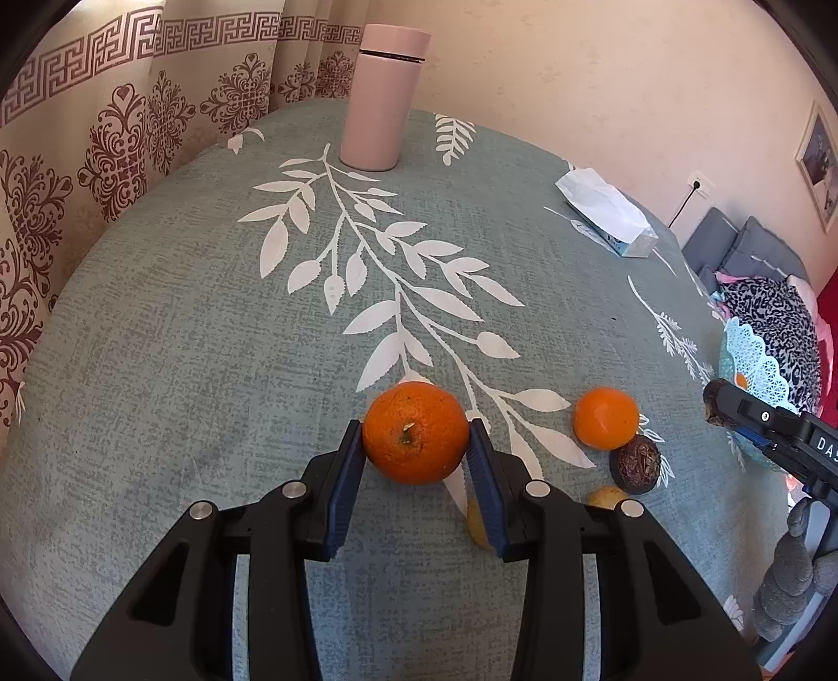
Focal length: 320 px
If the only one of the orange at x=414, y=431 and the pink bottle at x=379, y=72 left unmoved is the one nearest the lens, is the orange at x=414, y=431 left unmoved?
yes
Does `assert z(the orange at x=414, y=431) >= z(the pink bottle at x=379, y=72)` pass, with z the distance along the camera's optical axis?
no
